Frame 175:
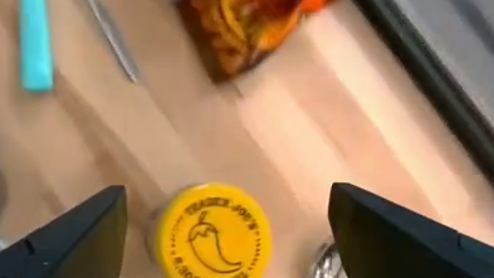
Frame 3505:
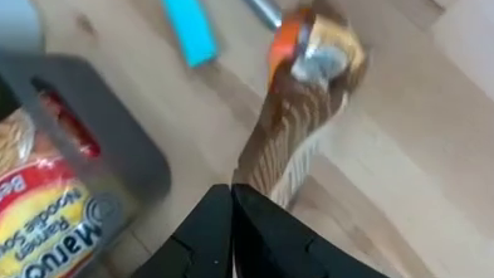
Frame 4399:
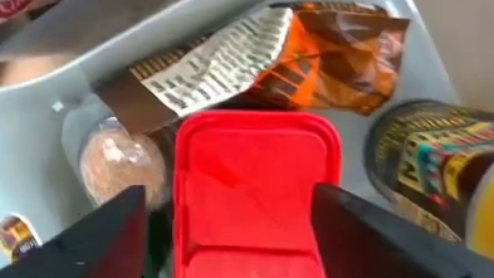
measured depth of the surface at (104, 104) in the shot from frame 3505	253 millimetres
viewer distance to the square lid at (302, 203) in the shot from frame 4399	117 millimetres
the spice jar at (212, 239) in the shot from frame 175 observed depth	166 millimetres
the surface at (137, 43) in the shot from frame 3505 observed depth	255 millimetres
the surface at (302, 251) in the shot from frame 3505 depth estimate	71 millimetres
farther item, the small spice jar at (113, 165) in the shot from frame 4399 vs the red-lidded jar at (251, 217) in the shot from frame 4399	the small spice jar
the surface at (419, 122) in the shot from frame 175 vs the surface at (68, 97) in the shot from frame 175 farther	the surface at (419, 122) in the shot from frame 175
